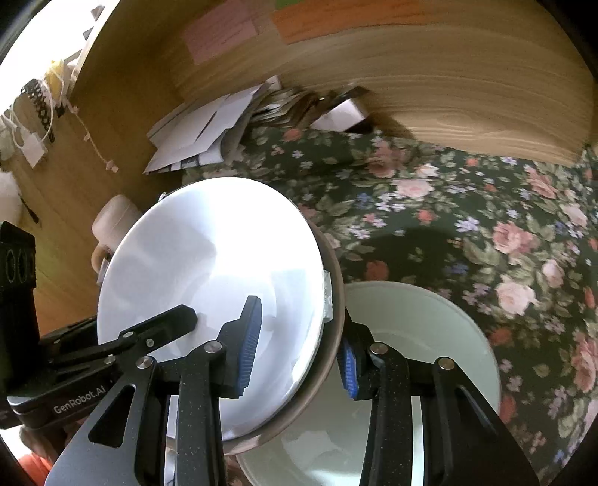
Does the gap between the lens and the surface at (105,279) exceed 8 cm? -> Yes.
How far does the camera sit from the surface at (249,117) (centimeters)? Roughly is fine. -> 26
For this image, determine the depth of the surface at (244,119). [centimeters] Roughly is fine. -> 25
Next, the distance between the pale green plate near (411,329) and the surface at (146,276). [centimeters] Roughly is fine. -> 20
